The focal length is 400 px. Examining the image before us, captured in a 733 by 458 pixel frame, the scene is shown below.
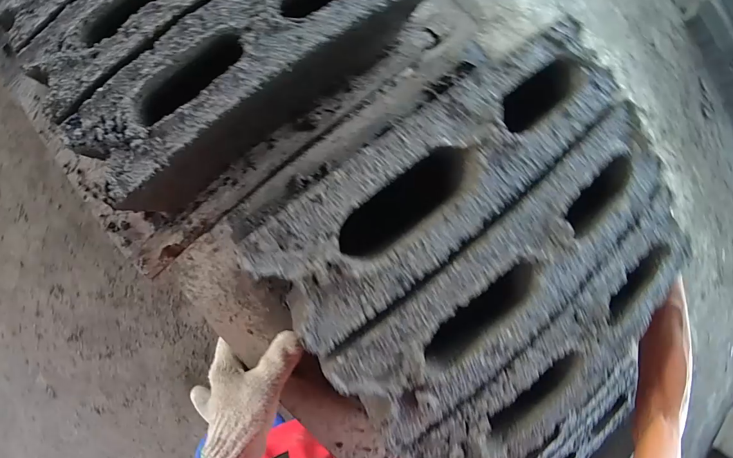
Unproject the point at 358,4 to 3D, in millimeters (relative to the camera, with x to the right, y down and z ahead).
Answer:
(-2, -150, 235)

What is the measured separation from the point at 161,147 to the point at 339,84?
0.220 meters

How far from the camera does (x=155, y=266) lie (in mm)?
353

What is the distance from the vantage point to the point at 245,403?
11.64 inches

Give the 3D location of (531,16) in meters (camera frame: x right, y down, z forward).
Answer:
(0.687, -0.852, 1.332)

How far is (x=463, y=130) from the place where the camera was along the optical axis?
215mm

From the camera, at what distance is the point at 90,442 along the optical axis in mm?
1087

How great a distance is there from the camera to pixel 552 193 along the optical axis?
0.743 ft

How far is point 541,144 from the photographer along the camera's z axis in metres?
0.226

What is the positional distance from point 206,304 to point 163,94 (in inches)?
7.41

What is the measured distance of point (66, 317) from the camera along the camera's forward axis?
1.106 meters

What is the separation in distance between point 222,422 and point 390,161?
25.5 centimetres

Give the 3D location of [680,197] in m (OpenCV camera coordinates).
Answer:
(1.498, -0.165, 1.430)

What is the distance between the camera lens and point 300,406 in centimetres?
34.5

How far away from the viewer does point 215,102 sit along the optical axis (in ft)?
0.713
